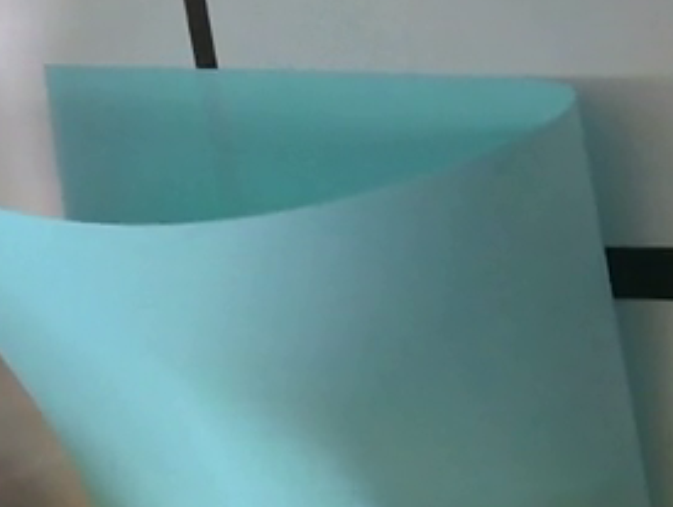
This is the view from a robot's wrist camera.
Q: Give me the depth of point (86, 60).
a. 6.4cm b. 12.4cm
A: b
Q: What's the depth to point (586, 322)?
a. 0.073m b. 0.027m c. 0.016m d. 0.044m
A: a
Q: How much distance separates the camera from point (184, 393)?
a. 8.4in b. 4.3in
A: b
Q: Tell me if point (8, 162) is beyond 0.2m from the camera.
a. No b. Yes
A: a
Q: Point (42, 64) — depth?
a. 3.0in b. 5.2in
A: b
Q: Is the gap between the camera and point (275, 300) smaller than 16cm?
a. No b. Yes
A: b
